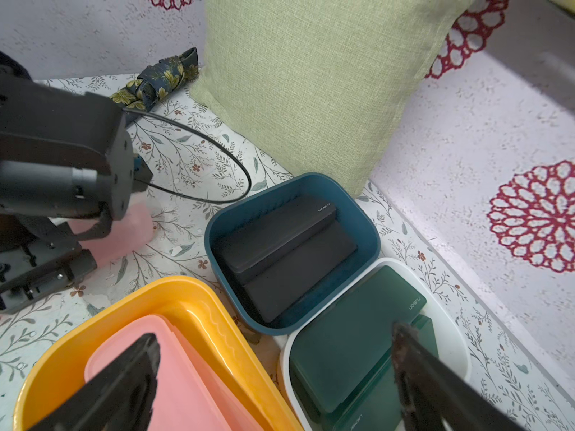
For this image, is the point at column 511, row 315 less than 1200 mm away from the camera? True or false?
true

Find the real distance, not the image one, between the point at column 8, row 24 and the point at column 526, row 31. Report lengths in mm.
804

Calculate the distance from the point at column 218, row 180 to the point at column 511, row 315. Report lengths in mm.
611

